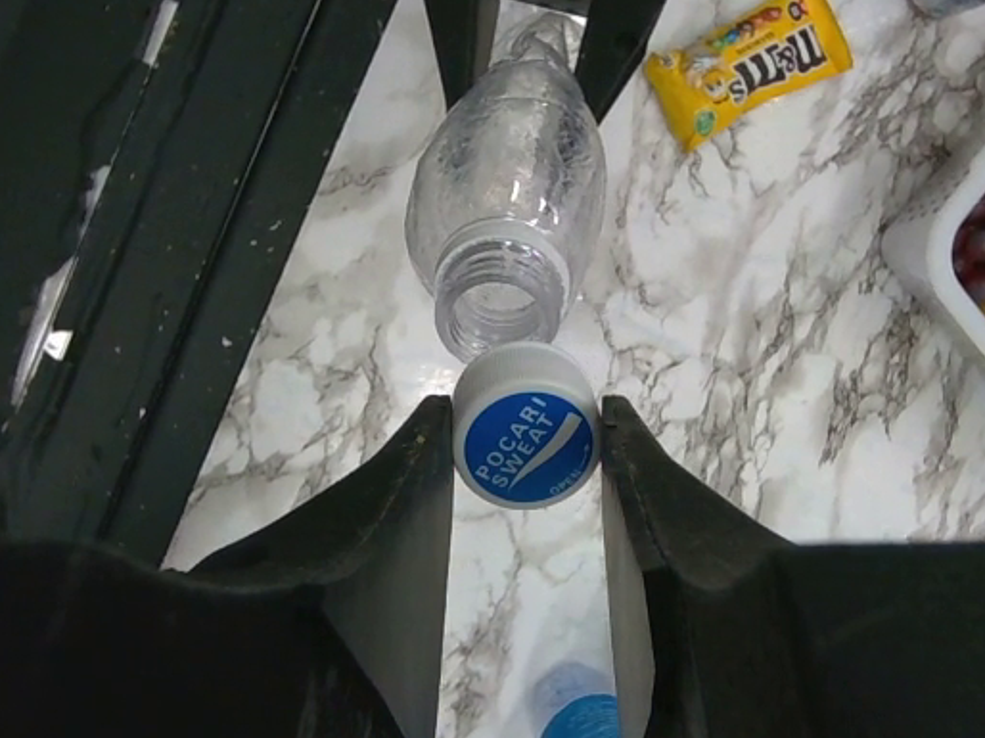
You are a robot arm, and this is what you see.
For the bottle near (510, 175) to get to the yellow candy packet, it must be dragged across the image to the right.
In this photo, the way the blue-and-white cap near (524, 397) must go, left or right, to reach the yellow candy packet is right.
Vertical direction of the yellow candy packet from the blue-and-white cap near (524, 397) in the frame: up
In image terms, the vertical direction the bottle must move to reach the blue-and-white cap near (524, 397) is down.
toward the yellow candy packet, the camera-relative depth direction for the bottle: farther
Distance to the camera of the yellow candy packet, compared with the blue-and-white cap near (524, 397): farther.
